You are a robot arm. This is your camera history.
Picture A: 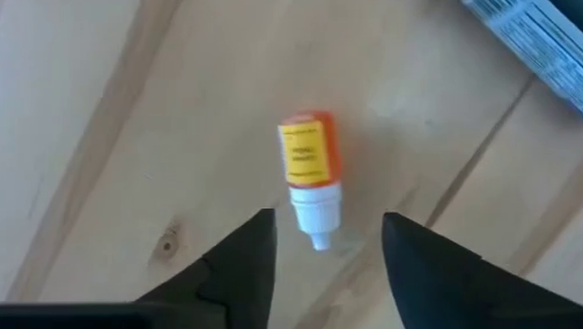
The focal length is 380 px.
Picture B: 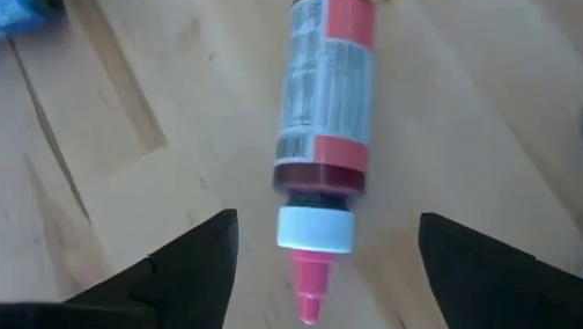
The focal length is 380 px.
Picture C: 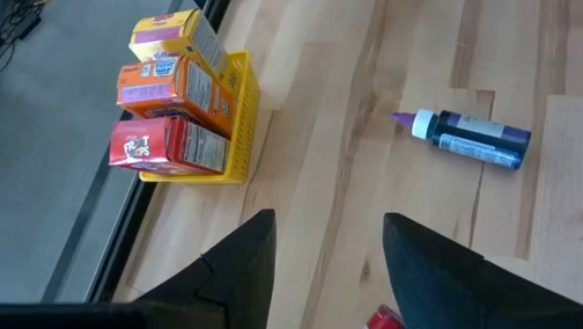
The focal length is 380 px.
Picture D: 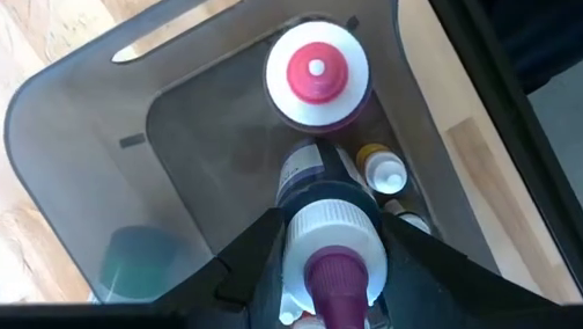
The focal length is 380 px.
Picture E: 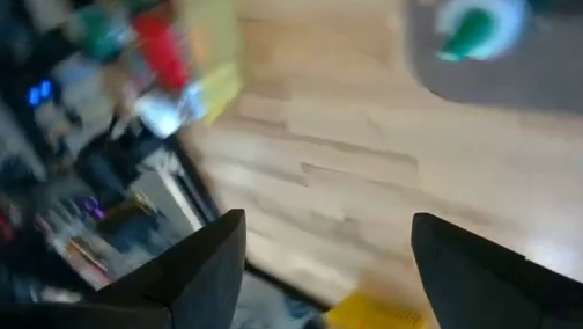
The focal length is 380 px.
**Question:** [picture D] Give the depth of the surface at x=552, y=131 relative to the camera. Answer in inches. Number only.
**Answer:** 37.1

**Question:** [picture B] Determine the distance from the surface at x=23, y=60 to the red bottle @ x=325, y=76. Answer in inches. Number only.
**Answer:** 5.6

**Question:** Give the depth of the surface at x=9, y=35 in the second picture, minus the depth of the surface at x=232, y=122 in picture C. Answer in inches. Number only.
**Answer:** -9.0

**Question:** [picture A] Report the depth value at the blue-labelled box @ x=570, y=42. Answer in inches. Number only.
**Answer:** 3.9

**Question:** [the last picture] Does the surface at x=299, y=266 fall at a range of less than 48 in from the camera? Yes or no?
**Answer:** yes

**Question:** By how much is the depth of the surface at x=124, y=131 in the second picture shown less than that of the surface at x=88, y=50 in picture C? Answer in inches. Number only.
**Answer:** 76.2

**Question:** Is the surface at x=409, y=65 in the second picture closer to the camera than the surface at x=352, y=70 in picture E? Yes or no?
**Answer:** yes

